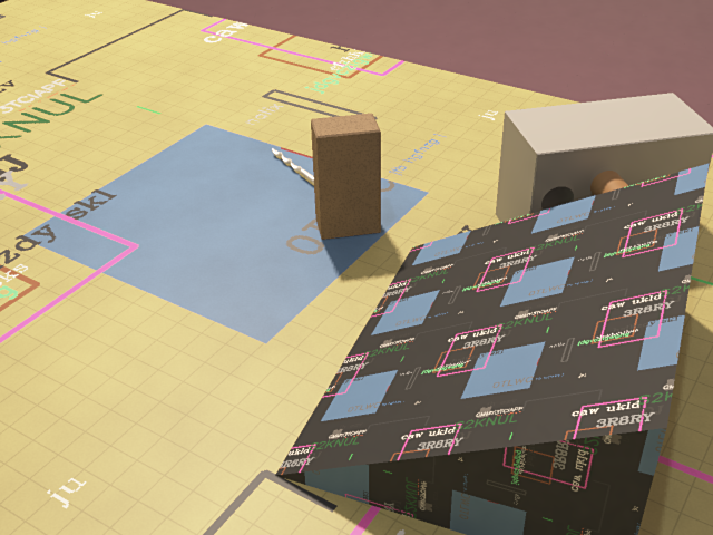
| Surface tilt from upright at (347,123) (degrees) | 90 |
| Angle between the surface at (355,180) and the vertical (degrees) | 0 |
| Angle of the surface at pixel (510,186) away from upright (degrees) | 0 |
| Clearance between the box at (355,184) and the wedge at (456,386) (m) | 0.02 |
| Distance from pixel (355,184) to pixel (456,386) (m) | 0.15 |
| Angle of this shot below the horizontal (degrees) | 36 |
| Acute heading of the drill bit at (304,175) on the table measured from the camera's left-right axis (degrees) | 55 |
